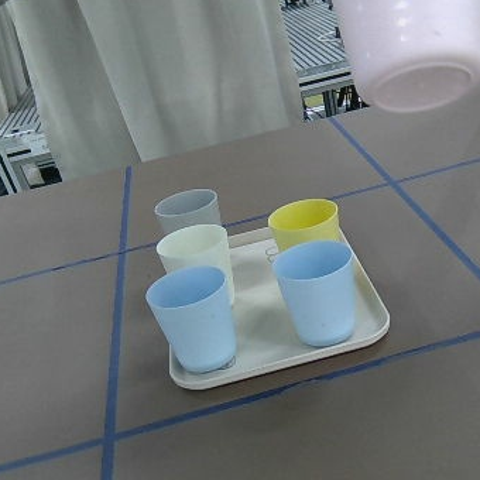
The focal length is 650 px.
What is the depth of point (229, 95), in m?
1.784
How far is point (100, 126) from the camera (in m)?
1.747
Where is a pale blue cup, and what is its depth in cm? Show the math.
Position in the image: (188, 301)
Edges: (179, 270), (212, 369)
Apparent span = sqrt((212 - 179)^2 + (369 - 270)^2) = 104 px
Actual span ≈ 10.2 cm
Distance = focal length * actual span / apparent span = 650 * 10.2 / 104 = 63.7 cm
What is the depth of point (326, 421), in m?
0.550
